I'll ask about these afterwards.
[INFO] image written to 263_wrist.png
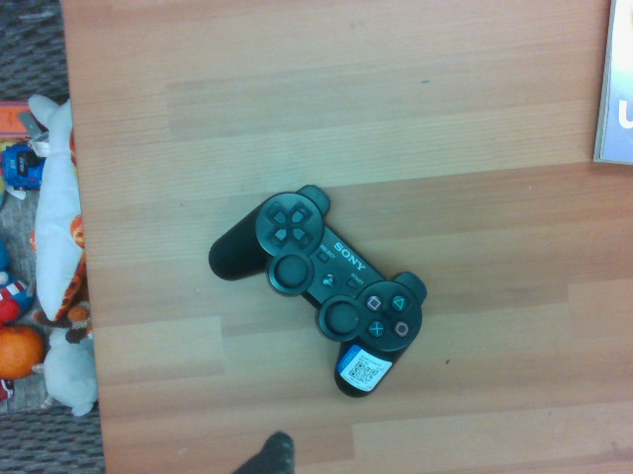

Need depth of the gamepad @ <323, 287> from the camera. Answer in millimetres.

409mm

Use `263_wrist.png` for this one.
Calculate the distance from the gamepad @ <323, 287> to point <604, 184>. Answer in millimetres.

227mm

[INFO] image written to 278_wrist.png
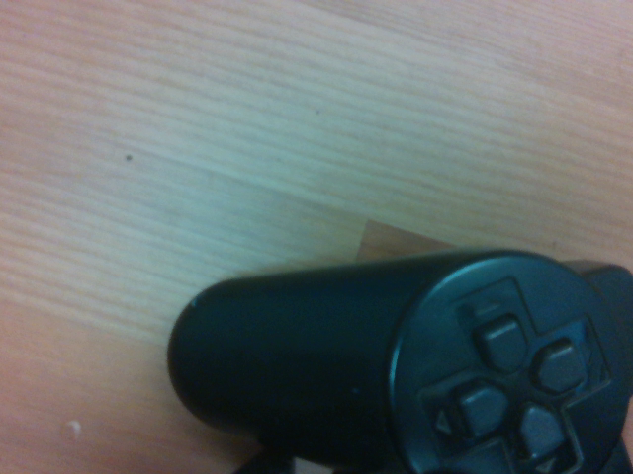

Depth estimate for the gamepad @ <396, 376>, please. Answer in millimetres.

96mm

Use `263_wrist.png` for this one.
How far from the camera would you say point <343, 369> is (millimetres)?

416mm

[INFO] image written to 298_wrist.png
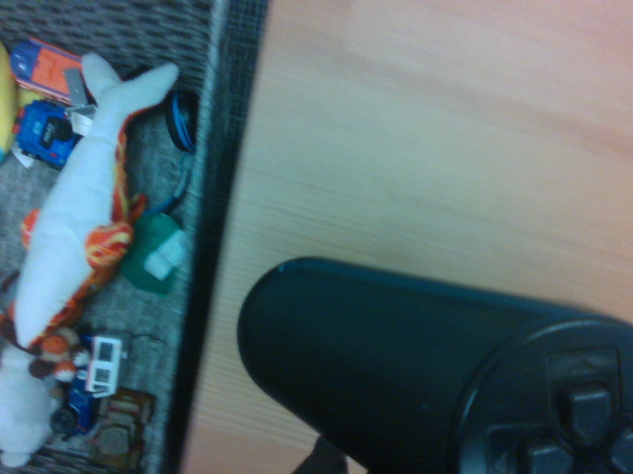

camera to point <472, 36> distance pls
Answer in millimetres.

309mm

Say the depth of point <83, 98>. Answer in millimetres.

652mm

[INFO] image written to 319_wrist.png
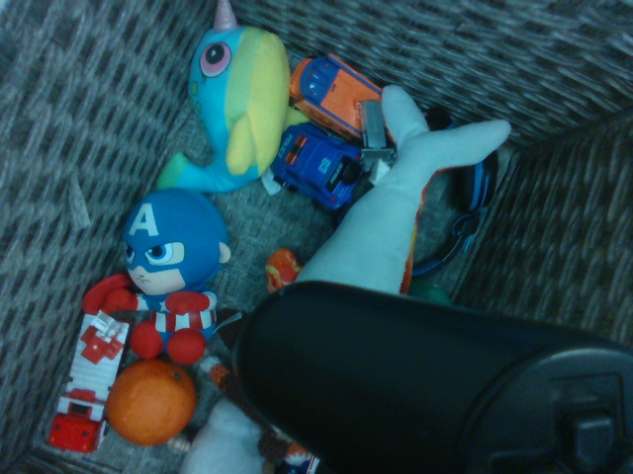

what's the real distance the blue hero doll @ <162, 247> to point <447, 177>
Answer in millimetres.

232mm

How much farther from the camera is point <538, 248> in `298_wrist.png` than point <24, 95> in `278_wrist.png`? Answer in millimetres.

159mm

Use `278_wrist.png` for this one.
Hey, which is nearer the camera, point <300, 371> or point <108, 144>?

point <300, 371>

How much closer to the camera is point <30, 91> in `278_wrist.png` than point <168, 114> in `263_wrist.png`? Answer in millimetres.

300mm

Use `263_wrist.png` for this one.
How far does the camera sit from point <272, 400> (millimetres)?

452mm

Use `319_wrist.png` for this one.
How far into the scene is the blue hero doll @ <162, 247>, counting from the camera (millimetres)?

427mm

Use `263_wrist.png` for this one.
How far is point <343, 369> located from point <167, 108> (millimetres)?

230mm

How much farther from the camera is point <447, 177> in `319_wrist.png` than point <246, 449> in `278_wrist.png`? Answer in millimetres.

339mm

